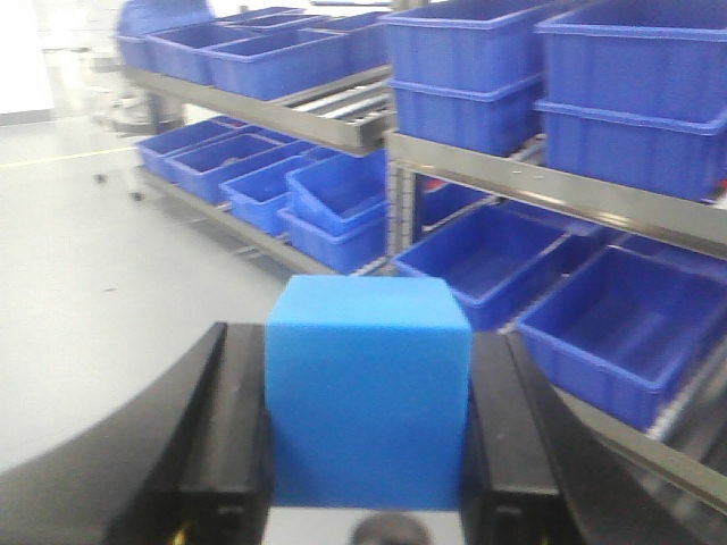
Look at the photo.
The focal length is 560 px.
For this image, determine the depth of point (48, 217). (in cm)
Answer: About 349.0 cm.
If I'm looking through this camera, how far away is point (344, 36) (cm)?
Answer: About 213.0 cm.
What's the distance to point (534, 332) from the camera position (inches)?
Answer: About 52.9 in.
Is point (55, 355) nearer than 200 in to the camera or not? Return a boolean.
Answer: True
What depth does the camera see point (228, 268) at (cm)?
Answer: About 275.2 cm.
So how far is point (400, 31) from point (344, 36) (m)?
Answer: About 0.897 m.
